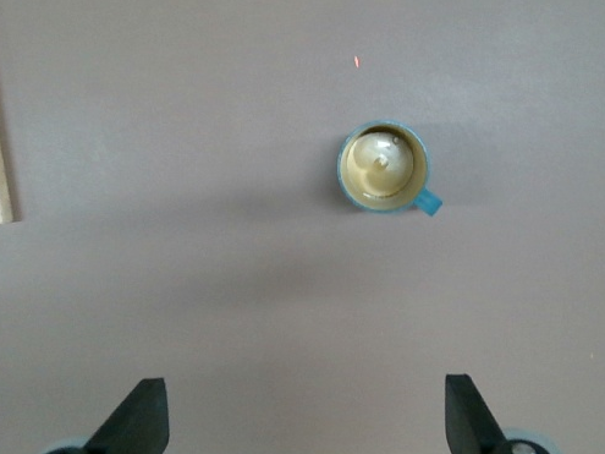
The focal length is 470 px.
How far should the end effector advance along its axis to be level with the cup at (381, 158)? About 0.352 m.
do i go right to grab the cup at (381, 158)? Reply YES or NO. YES
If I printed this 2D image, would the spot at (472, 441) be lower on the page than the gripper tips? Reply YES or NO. YES.
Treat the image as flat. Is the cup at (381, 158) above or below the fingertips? Above.
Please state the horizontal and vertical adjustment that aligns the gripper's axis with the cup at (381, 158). Right: 0.061 m, up: 0.077 m.
